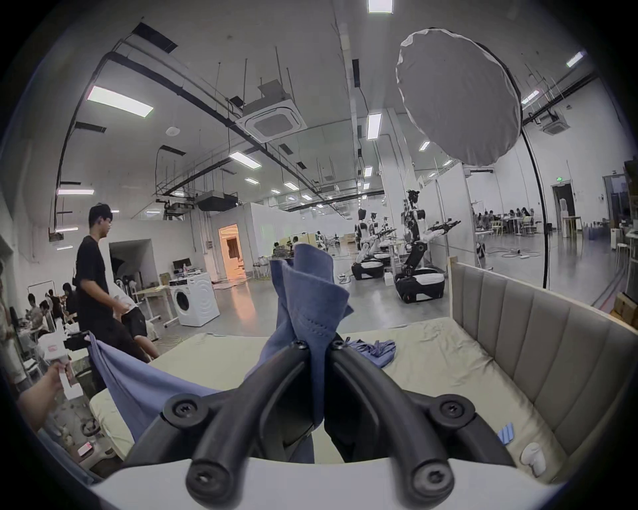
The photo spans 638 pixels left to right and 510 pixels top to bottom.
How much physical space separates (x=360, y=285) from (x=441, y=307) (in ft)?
6.291

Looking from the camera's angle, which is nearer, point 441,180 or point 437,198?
point 441,180

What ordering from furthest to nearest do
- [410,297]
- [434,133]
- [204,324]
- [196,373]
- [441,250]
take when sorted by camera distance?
[441,250], [204,324], [410,297], [434,133], [196,373]

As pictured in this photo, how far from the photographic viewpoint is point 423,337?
85.8 centimetres

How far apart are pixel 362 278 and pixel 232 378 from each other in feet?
12.121

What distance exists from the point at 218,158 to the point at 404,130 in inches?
295.31

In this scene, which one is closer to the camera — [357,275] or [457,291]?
[457,291]

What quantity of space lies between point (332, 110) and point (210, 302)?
21.311 ft

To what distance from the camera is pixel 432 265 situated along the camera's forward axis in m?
3.830

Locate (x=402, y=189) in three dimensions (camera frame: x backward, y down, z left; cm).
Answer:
(-559.6, -217.1, -273.4)

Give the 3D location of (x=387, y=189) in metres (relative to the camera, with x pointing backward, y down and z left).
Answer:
(-5.775, -2.206, -2.289)

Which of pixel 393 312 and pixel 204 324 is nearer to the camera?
pixel 393 312

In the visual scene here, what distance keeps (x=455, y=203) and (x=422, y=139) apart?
654.9 centimetres

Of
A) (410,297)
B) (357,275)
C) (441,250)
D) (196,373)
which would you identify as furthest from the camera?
(357,275)

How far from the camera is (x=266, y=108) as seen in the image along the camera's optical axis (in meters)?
2.358

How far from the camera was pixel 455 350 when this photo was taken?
65.8cm

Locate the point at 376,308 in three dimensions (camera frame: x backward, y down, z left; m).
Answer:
(-2.502, 0.749, -0.811)

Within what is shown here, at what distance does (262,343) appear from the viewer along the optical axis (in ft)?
3.736

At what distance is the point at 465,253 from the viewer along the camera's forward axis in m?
2.298

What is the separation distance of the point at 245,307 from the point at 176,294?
1.392 metres

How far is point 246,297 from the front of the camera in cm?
438.4

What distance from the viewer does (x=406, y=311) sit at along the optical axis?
2211 millimetres

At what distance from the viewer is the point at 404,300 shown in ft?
8.007
